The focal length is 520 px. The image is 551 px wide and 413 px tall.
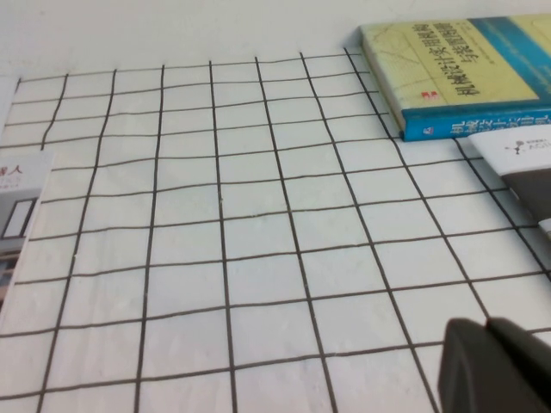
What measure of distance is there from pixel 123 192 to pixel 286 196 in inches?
4.74

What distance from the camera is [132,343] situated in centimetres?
28.7

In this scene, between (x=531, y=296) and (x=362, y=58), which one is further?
(x=362, y=58)

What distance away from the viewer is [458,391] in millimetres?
105

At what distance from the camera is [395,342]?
285 millimetres

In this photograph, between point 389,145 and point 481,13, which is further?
point 481,13

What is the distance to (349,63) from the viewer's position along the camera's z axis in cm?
53.3

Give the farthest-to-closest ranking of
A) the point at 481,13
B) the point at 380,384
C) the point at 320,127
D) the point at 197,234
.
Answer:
the point at 481,13 → the point at 320,127 → the point at 197,234 → the point at 380,384

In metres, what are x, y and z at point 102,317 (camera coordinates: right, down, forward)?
(-0.099, 0.057, 0.302)

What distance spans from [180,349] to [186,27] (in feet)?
1.167

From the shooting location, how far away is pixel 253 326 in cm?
29.4

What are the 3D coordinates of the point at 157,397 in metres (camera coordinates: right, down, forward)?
(-0.058, 0.090, 0.263)

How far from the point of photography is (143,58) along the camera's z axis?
537mm

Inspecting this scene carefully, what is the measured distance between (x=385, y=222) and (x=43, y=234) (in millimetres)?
232

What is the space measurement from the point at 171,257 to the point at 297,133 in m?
0.167

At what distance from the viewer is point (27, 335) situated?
0.293 m

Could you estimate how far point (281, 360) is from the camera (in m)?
0.278

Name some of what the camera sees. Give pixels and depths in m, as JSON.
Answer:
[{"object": "blue-spined hardback", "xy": [465, 72], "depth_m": 0.463}]
